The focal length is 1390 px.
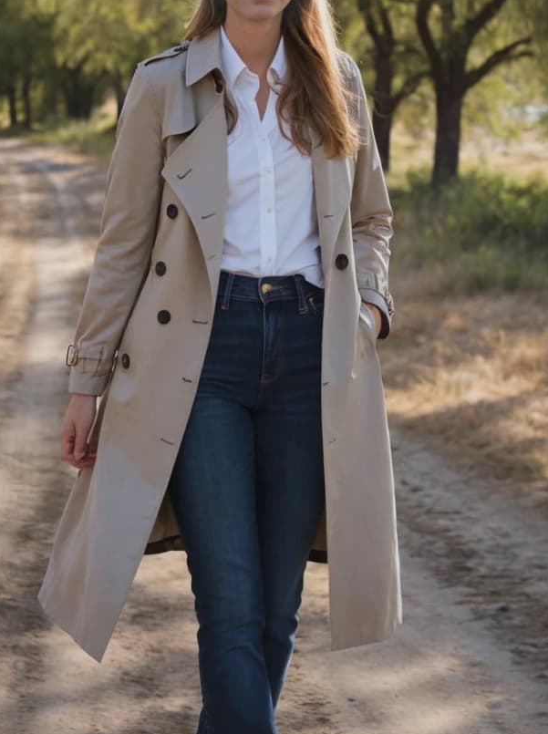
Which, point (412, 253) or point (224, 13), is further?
point (412, 253)

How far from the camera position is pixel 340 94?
2.95 metres

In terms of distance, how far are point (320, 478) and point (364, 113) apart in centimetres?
82

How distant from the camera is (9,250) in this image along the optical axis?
1784cm

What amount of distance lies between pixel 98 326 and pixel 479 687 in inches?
86.2

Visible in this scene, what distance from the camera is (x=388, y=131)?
82.2 ft

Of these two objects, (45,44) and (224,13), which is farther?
(45,44)

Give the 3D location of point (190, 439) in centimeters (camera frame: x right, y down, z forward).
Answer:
(-17, 15, 286)

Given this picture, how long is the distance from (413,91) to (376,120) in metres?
2.10

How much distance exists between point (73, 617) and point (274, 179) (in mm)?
1051

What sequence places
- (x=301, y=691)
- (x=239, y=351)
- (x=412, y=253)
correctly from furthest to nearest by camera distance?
(x=412, y=253) > (x=301, y=691) > (x=239, y=351)

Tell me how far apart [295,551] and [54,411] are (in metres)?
5.90

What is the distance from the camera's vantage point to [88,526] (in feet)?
9.79

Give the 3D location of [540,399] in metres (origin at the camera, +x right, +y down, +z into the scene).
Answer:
(1.62, 0.20, 8.49)

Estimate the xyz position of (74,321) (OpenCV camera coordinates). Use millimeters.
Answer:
(-1758, -401, 12188)

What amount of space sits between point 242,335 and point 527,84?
862 inches

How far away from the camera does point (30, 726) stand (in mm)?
4023

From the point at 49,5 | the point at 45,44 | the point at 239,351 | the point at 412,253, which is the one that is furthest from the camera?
the point at 45,44

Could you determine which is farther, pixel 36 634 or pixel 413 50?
pixel 413 50

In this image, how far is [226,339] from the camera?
284 centimetres

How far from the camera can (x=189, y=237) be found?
2846 mm

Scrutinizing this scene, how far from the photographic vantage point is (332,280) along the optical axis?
2.88 m

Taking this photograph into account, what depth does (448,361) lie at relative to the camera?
1000 centimetres
